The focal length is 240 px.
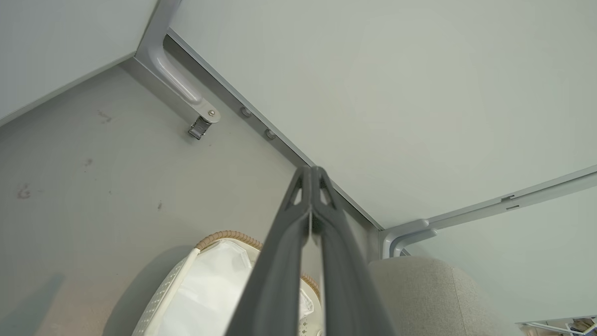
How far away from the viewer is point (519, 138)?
55.3 centimetres

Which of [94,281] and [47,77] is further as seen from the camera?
[94,281]

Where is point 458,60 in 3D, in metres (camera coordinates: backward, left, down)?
(-0.469, -0.325, -0.218)

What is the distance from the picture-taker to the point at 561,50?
0.408 metres

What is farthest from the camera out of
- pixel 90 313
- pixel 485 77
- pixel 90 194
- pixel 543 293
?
pixel 543 293

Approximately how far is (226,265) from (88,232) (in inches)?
8.82

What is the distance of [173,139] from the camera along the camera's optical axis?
1.790ft

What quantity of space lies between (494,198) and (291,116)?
0.651 metres

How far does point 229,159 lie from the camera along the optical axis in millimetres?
635

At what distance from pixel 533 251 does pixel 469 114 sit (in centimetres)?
65.8

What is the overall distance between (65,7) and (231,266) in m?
0.416

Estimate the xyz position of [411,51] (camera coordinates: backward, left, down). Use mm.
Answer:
(-479, -233, -239)

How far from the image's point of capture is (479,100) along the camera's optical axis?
513 mm

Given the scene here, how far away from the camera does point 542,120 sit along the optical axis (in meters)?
0.507

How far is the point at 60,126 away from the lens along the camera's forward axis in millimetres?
406

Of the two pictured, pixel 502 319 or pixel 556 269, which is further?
pixel 556 269

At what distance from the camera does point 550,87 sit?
0.458m

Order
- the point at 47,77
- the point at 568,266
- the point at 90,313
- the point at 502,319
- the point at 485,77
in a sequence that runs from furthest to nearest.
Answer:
the point at 568,266 → the point at 502,319 → the point at 485,77 → the point at 90,313 → the point at 47,77

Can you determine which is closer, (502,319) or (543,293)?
(502,319)

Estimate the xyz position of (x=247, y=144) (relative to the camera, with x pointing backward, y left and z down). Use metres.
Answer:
(-0.701, 0.144, -0.068)

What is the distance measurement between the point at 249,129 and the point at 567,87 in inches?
29.63

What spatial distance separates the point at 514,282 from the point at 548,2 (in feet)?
3.511

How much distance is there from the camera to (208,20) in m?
0.526
